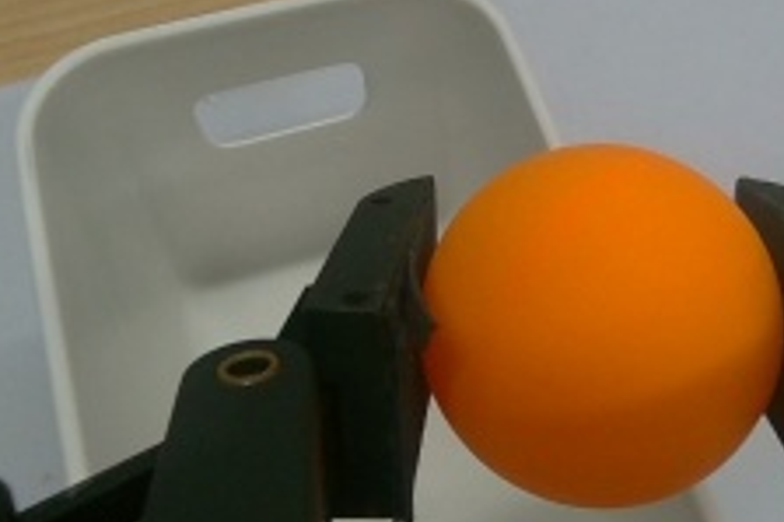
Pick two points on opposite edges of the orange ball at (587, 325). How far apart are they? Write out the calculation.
Actual size: about 4.0 cm
Endpoints: (439, 325), (782, 325)
Size in the image = 782 - 439 = 343 px
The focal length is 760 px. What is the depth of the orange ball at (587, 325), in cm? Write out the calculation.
Depth = focal length * actual size / size in the image = 760 * 4.0 / 343 = 8.9 cm
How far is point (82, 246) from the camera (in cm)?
15.4
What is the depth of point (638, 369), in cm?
8.0
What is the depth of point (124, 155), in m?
0.176
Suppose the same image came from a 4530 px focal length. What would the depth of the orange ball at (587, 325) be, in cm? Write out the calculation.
Depth = focal length * actual size / size in the image = 4530 * 4.0 / 343 = 52.8 cm
